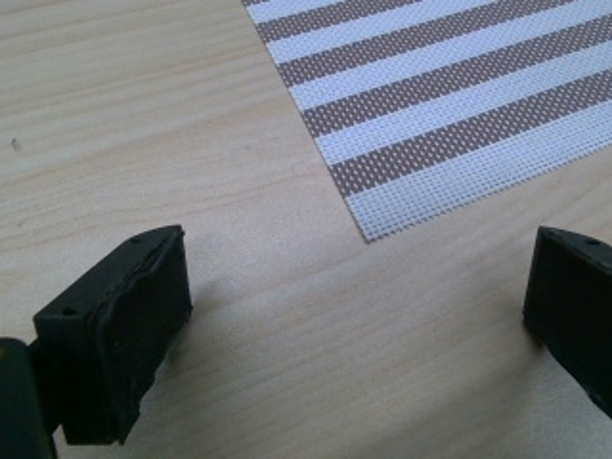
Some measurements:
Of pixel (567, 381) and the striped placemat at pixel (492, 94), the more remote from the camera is the striped placemat at pixel (492, 94).
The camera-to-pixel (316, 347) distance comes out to 9.8cm.
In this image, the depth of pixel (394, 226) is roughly 11.2cm.
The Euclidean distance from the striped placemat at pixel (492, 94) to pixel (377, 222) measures 6.2cm.
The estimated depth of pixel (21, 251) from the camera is 11.3cm.
